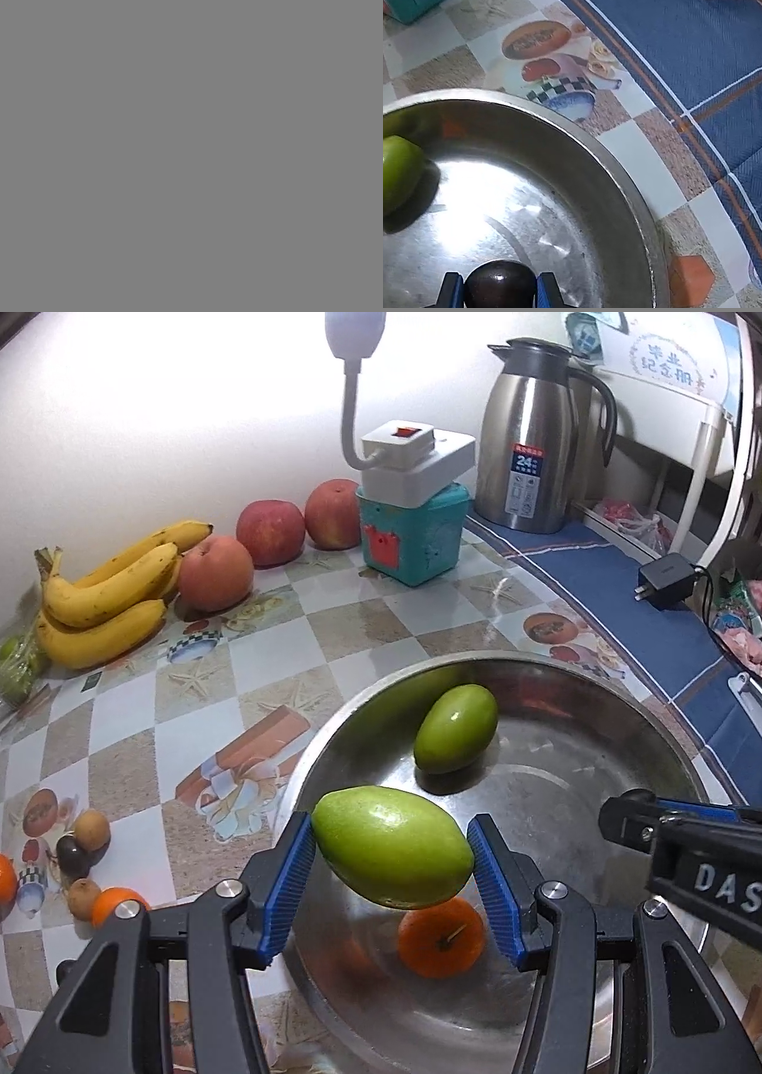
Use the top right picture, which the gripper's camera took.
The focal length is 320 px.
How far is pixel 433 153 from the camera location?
187mm

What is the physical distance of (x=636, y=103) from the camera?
20.8 cm

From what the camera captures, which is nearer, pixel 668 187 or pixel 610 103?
pixel 668 187

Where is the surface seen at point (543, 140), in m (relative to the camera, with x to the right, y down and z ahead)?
(-0.015, -0.007, 0.170)

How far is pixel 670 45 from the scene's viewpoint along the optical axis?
9.24 inches

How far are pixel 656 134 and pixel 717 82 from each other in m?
0.076

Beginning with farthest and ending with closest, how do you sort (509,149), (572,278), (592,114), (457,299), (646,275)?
(592,114) → (509,149) → (572,278) → (646,275) → (457,299)

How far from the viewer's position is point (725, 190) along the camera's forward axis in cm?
18.4

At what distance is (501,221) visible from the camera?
0.174 meters

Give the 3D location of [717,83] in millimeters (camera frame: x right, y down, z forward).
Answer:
(112, -55, 220)

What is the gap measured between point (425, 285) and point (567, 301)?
0.082m

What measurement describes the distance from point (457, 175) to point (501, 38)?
0.117 metres

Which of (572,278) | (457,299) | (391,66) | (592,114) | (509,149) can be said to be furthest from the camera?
(391,66)

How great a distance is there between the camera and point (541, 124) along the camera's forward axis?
16.6cm

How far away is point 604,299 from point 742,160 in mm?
129

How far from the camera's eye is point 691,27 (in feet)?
0.808

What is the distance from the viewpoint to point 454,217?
0.572 ft

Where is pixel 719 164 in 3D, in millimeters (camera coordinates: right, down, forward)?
(97, 3, 192)

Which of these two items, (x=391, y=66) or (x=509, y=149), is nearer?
(x=509, y=149)

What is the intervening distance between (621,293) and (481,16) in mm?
235

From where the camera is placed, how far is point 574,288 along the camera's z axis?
158mm

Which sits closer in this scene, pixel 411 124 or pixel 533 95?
pixel 411 124
